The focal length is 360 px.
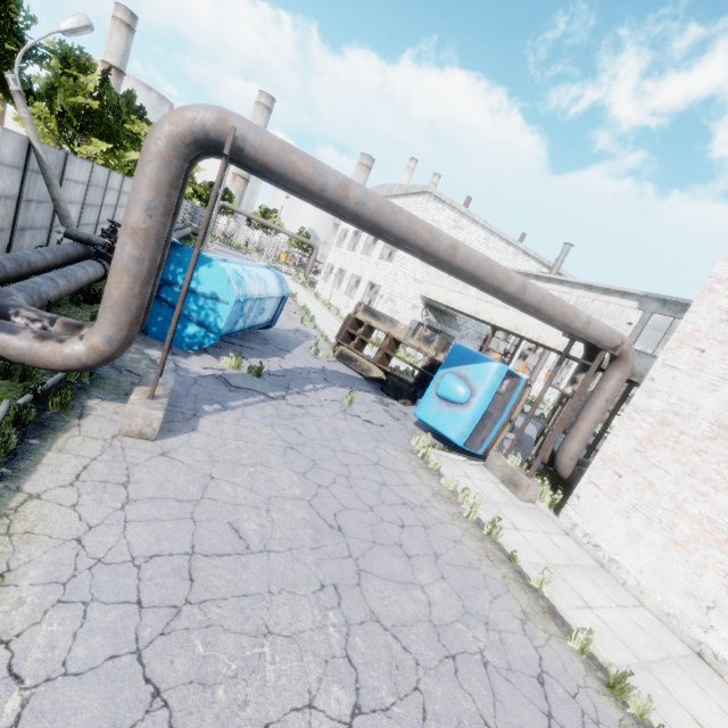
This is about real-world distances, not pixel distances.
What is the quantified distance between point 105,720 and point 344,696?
2.14 metres

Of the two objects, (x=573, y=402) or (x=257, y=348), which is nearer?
(x=573, y=402)

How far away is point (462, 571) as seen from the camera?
646cm

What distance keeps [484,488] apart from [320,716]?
7705 millimetres

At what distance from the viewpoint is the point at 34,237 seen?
516 inches

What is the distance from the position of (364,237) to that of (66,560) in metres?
33.3

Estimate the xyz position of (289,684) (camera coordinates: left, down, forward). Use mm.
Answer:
(753, 3235, 3678)

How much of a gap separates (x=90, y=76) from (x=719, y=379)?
3041cm

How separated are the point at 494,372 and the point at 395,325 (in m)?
5.65

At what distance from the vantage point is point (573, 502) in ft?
32.7

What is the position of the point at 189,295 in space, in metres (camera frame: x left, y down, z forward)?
(4.84, -1.91, 10.09)

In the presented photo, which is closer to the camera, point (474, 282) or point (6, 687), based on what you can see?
point (6, 687)

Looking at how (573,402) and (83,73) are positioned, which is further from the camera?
(83,73)

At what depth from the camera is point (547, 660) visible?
17.6 feet

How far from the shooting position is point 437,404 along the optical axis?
11539 millimetres

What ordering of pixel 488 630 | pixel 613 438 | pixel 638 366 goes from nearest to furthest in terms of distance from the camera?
pixel 488 630, pixel 613 438, pixel 638 366

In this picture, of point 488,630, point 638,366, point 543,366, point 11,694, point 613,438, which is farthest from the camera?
point 543,366

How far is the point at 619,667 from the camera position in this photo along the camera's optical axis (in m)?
5.85

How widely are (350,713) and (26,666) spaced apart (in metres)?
2.92

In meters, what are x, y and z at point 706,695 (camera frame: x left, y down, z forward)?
(-5.73, 5.54, 6.08)

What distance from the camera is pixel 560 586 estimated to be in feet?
23.9

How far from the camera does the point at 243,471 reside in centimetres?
654

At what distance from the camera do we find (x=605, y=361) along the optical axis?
46.8ft
